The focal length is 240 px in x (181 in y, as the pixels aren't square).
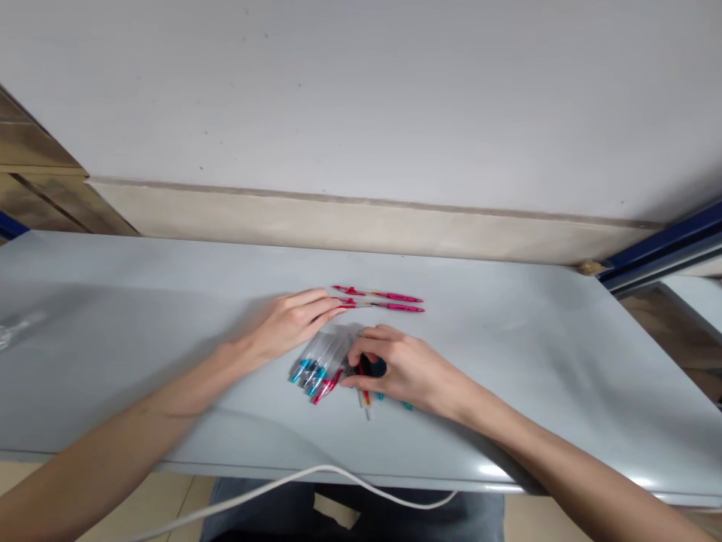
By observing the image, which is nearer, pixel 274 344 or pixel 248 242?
pixel 274 344

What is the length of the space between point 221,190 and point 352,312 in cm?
32.7

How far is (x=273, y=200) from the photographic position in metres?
0.38

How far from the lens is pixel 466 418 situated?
0.22 metres

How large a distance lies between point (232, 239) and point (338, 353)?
341 mm

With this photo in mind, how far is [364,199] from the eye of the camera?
386 mm

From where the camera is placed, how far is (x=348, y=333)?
33.4cm

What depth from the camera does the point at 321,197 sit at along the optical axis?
0.38m

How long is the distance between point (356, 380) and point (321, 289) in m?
0.14

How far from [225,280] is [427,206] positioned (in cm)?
36.5

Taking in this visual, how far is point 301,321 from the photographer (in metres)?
0.25

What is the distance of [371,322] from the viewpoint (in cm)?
35.7

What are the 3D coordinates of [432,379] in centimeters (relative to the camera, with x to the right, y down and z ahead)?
(6.5, 13.4, 23.0)

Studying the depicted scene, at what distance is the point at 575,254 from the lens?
0.47 metres

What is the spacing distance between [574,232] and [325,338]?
46.1 cm

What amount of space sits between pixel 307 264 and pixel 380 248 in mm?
147

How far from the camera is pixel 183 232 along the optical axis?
0.43 metres

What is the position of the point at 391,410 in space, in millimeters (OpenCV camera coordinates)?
(33, 208, 274)

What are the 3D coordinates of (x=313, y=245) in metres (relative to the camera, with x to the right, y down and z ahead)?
(-0.095, -0.066, 0.457)
